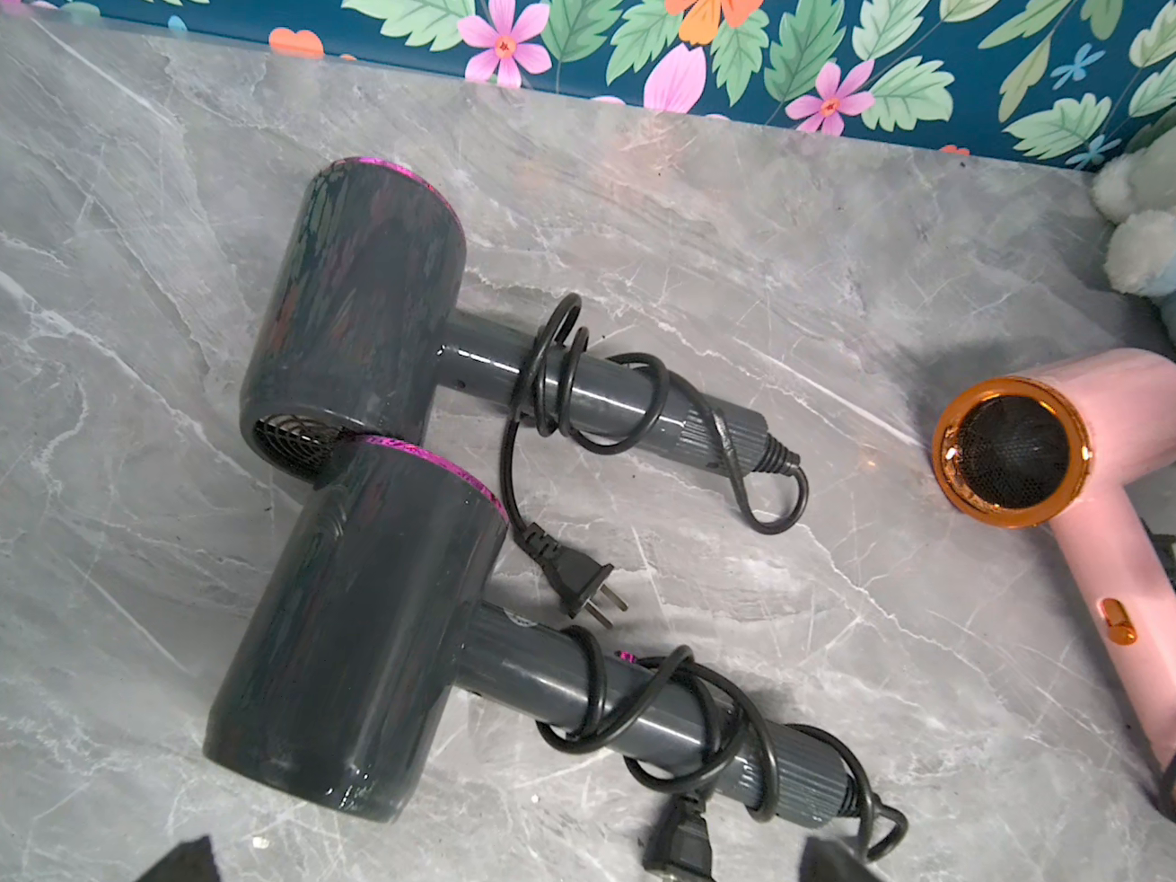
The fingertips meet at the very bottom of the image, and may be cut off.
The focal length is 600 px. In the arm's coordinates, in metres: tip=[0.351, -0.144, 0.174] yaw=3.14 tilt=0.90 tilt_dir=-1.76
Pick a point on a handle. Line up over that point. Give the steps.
Handle: at (1154, 649)
Where the gripper would land: (430, 839)
Gap right in the image ≈ 0.356 m
Gap up in the image ≈ 0.078 m
Image right, in the arm's axes = (cos(yaw), sin(yaw)) = (cos(3.14), sin(3.14)) = (-1.000, 0.002)
Image up, in the arm's axes = (-sin(yaw), cos(yaw)) = (-0.002, -1.000)
Move = gap right · image right + gap up · image up = 0.356 · (-1.000, 0.002) + 0.078 · (-0.002, -1.000) = (-0.356, -0.077) m
Goal = tip + move = (0.351, -0.144) + (-0.356, -0.077) = (-0.005, -0.221) m
Distance to move = √((-0.356)² + (-0.077)²) = 0.364 m
Already lined up (within 0.02 m)? 0.364 ≥ 0.02, so no
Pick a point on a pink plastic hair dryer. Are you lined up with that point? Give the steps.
Pink plastic hair dryer: at (1047, 436)
Where the gripper would land: (430, 839)
Gap right in the image ≈ 0.311 m
Gap up in the image ≈ 0.178 m
Image right, in the arm's axes = (cos(yaw), sin(yaw)) = (cos(3.14), sin(3.14)) = (-1.000, 0.002)
Image up, in the arm's axes = (-sin(yaw), cos(yaw)) = (-0.002, -1.000)
Move = gap right · image right + gap up · image up = 0.311 · (-1.000, 0.002) + 0.178 · (-0.002, -1.000) = (-0.311, -0.177) m
Goal = tip + move = (0.351, -0.144) + (-0.311, -0.177) = (0.040, -0.321) m
Distance to move = √((-0.311)² + (-0.177)²) = 0.358 m
Lined up (within 0.02 m)? 0.358 ≥ 0.02, so no
